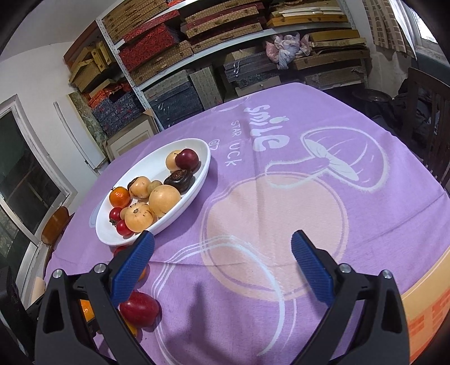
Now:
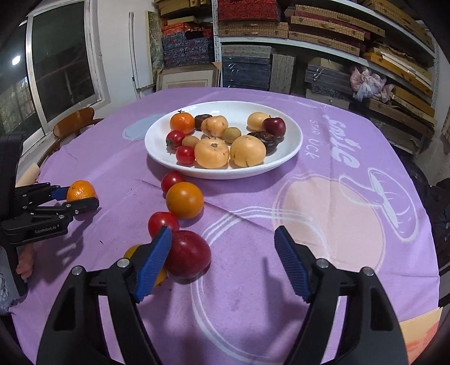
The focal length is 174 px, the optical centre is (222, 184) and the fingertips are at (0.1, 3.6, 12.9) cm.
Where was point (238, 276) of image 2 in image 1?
[184, 314]
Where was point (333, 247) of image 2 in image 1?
[269, 253]
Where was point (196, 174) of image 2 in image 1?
[133, 242]
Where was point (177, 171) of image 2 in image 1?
[120, 245]
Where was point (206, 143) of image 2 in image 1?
[129, 212]
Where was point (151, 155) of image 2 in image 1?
[101, 240]
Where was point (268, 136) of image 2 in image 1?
[180, 174]
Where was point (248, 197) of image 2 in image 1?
[177, 242]
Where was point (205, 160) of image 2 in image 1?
[134, 227]
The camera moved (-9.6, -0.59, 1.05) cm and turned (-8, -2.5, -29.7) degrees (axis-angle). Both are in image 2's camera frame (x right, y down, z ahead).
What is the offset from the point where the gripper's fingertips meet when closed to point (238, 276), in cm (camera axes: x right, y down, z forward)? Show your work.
Same point in image 1: (184, 314)
Lens distortion: too large to triangulate
Estimated depth ≈ 13.4 cm
Right of the camera ≈ 1.4 cm
Down from the camera ≈ 7.9 cm
Offset = (right, down, depth) - fingertips = (1.4, 7.9, 13.4) - (0.1, 3.6, 12.9) = (1.3, 4.3, 0.5) cm
Between the fingers? no
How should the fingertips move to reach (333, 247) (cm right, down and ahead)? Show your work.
Same point in image 1: (269, 253)
Lens distortion: too large to triangulate
Estimated depth ≈ 14.3 cm
Right of the camera ≈ 11.4 cm
Down from the camera ≈ 6.4 cm
Offset = (right, down, depth) - fingertips = (11.4, 6.4, 14.3) - (0.1, 3.6, 12.9) = (11.3, 2.8, 1.4) cm
Between the fingers? no
